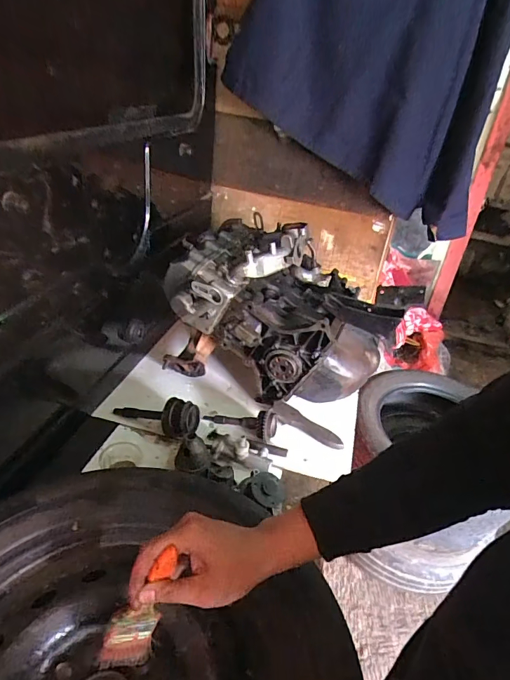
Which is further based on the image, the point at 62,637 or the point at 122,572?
the point at 122,572

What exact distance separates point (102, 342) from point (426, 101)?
939 millimetres

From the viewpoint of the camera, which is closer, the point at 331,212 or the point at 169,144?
the point at 169,144

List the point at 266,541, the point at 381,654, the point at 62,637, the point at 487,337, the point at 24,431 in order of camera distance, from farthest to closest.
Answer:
1. the point at 487,337
2. the point at 381,654
3. the point at 24,431
4. the point at 62,637
5. the point at 266,541

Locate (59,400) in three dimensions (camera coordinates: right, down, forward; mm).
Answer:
(-426, 133, 912)

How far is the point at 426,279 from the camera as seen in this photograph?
2468mm

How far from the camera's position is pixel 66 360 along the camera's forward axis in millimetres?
966

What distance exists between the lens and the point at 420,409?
1428 mm

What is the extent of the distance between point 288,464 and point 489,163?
178.5 cm

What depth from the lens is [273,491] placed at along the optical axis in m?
0.697

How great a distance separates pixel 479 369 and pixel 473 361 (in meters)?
0.077

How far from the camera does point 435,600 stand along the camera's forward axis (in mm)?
1242

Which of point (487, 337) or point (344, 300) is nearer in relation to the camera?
point (344, 300)

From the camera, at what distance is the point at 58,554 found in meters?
0.515

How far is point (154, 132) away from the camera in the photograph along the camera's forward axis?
84.6 centimetres

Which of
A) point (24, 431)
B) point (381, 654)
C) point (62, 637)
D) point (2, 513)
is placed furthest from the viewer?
point (381, 654)

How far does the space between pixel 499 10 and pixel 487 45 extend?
0.058 m

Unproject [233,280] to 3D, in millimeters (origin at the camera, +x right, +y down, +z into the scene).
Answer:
(-43, -123, 866)

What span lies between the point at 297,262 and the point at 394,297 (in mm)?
229

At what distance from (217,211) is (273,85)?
0.398 meters

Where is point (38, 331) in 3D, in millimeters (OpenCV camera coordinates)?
(-467, -17, 911)

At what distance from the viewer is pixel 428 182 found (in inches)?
40.98

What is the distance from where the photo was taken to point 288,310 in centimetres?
92.0
